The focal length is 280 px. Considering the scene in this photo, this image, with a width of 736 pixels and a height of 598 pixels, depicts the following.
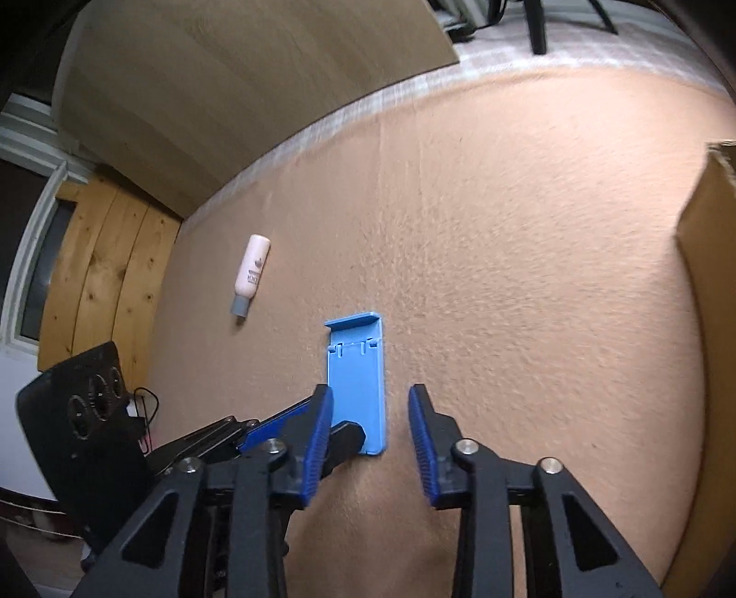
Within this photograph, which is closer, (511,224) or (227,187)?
(511,224)

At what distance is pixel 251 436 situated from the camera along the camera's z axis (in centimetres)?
13.9

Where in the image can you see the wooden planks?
[110, 257]

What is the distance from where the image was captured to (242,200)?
31.2 centimetres

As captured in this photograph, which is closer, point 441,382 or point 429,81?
point 441,382

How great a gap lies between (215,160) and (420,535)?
1.592 ft

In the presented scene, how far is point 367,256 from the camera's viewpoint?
176 millimetres

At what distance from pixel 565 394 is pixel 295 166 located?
29.5cm

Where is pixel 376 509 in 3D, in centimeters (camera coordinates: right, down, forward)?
(0.4, 10.7, 13.3)

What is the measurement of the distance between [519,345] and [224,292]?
0.909 feet

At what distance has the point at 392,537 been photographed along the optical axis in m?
0.123

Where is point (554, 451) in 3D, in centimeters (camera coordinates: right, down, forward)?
(8.1, 5.8, 9.5)

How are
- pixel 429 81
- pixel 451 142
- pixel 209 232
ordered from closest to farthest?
pixel 451 142, pixel 429 81, pixel 209 232

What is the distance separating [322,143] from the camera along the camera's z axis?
0.241m

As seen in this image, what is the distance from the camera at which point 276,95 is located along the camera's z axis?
0.779 ft

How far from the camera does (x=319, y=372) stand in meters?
0.177

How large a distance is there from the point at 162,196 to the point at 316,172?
0.405 metres

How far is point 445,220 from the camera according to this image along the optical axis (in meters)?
0.151
